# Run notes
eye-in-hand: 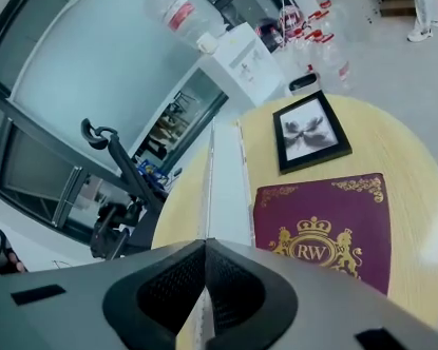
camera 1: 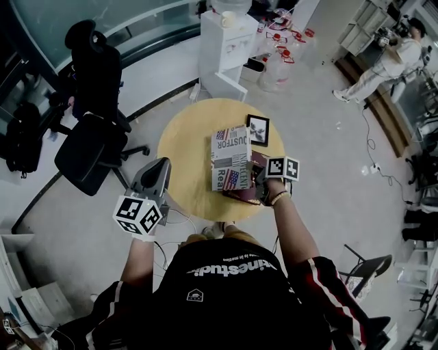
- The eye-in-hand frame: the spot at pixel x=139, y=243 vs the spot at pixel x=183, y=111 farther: The spot at pixel x=183, y=111
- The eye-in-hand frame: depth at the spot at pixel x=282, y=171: 0.254 meters
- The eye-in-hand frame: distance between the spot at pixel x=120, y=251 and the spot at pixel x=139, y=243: 0.443 meters
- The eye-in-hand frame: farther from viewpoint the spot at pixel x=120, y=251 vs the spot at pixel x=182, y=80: The spot at pixel x=182, y=80
